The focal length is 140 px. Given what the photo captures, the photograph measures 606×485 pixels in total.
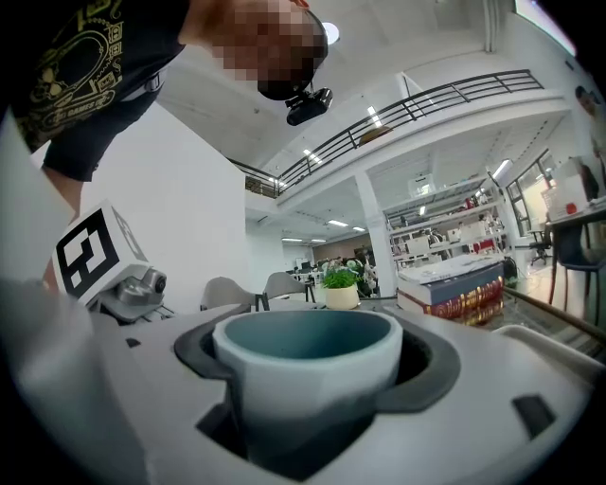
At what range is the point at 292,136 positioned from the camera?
4.249 meters

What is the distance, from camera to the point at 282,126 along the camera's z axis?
390.7 centimetres

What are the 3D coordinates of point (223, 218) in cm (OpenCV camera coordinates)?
(-83.3, -21.4, 132.3)

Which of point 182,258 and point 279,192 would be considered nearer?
point 182,258

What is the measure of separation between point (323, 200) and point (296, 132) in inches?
105.19

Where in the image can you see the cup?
(304, 380)

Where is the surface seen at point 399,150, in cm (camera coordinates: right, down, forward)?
(155.1, -149.3, 190.7)

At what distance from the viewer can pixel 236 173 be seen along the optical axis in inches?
61.78

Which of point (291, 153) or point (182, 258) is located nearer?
point (182, 258)

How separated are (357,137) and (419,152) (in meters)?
1.391

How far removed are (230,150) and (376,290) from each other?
20.687 feet

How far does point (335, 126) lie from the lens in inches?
162.20

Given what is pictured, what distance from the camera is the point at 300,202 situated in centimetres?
346.8

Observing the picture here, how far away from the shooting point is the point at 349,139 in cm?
303.2

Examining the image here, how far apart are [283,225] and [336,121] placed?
13.783 ft

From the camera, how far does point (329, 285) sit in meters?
0.516

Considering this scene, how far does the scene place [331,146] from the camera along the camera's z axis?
3.168m

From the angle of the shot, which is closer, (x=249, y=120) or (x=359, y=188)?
(x=359, y=188)
